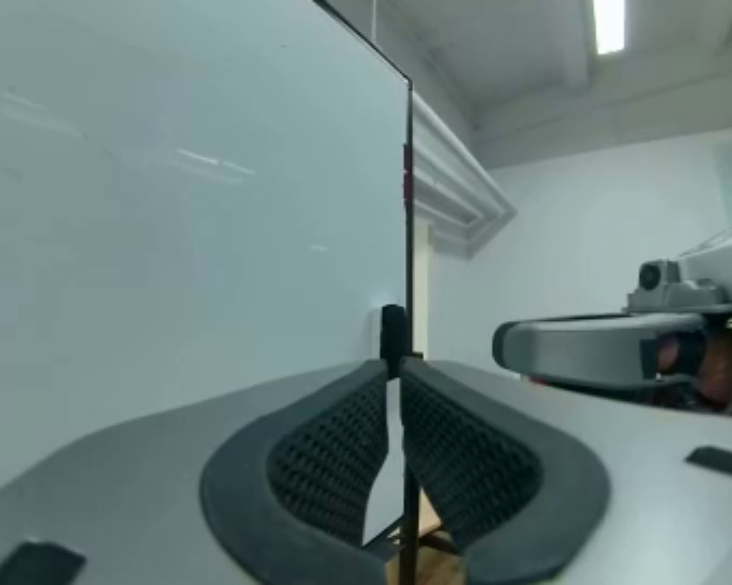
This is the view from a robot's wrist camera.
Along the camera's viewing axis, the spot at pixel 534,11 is 178.4 centimeters out.
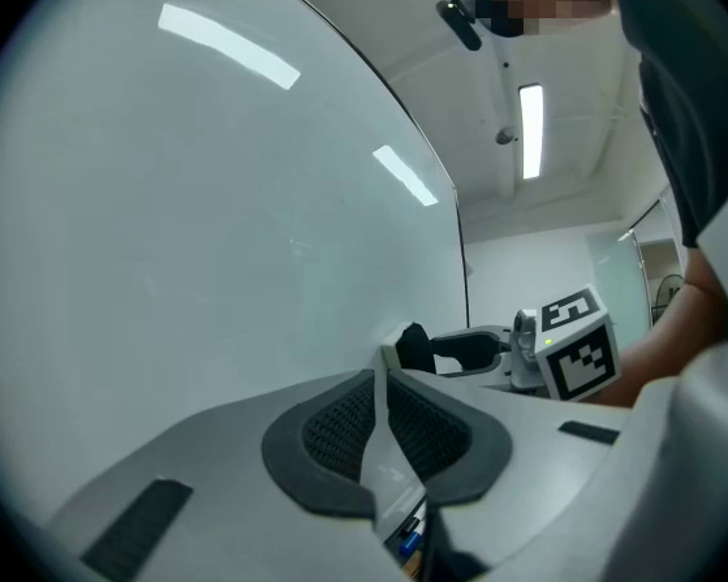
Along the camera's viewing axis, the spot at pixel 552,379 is 10.2 centimeters out.
